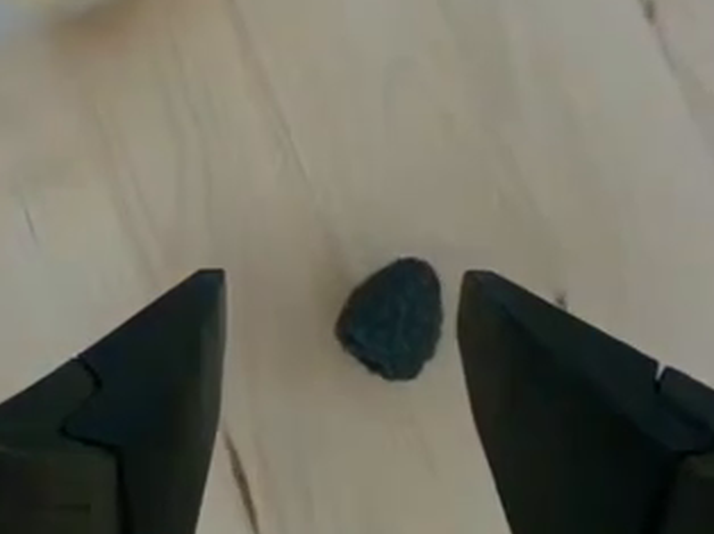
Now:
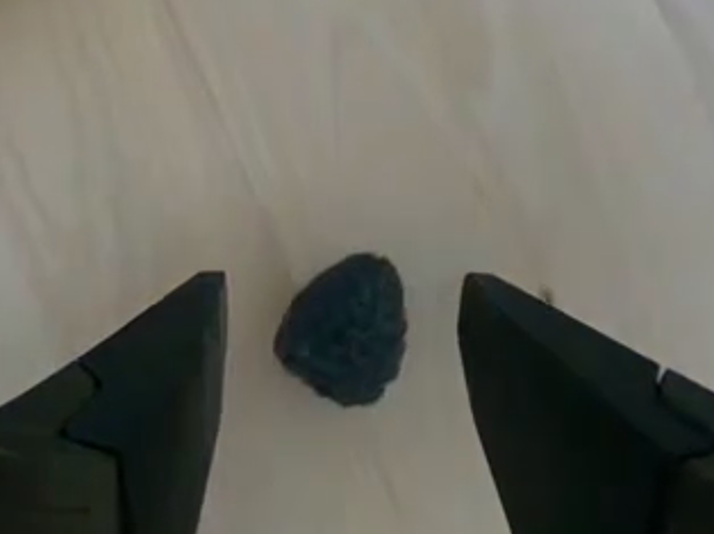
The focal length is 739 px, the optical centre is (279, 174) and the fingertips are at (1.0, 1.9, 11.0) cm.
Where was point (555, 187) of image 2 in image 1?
[571, 202]
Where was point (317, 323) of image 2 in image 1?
[369, 313]
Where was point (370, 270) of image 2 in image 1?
[413, 271]
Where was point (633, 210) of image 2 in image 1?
[638, 224]
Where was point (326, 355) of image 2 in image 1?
[375, 339]
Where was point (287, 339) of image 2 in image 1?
[346, 325]
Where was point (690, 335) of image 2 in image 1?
[684, 331]
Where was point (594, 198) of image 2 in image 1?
[604, 213]
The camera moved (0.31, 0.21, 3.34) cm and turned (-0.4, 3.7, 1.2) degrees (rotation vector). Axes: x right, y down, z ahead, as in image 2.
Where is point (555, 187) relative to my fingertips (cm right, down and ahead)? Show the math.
In image 1: (571, 202)
Lens distortion: small
Corrected for the turn = (571, 202) rotated by (0.4, -3.7, -1.2) degrees = (518, 191)
Disparity in x = 518 - 555 = -37 px
Pixels from centre = 518 - 279 = 239 px
Depth = (focal length · move right - pixels from centre · move ahead) / disparity = (739 · 0.31 - 239 · 3.34) / (-37) = (229.09 - 798.26) / (-37) = -569.17 / (-37) = 15.4 cm
Right of the camera = (x - centre x) · depth / focal length = (555 - 279) · 15.4 / 739 = 5.8 cm
Down from the camera = (y - centre y) · depth / focal length = (187 - 174) · 15.4 / 739 = 0.3 cm
Offset = (right, down, depth) - fingertips = (5.8, 0.3, 15.4) - (1.0, 1.9, 11.0) = (4.8, -1.6, 4.4) cm
Between the fingers? no
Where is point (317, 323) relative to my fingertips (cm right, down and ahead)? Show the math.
In image 1: (369, 313)
Lens distortion: small, but the shift is too small to rely on once the turn is undone
Depth ≈ 13.5 cm
Right of the camera = (x - centre x) · depth / focal length = (317 - 279) · 13.5 / 739 = 0.7 cm
Down from the camera = (y - centre y) · depth / focal length = (323 - 174) · 13.5 / 739 = 2.7 cm
Offset = (right, down, depth) - fingertips = (0.7, 2.7, 13.5) - (1.0, 1.9, 11.0) = (-0.3, 0.8, 2.5) cm
Between the fingers? no
